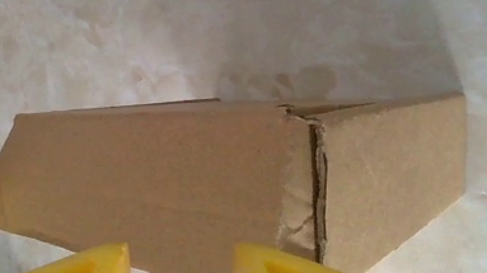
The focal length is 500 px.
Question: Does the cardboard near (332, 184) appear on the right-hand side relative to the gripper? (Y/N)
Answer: Y

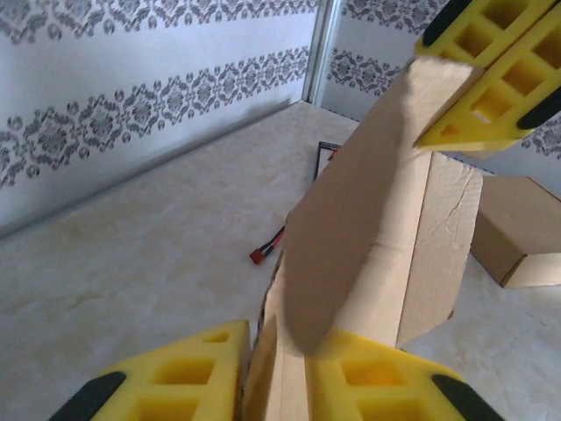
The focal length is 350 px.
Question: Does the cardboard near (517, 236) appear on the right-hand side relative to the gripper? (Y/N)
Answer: Y

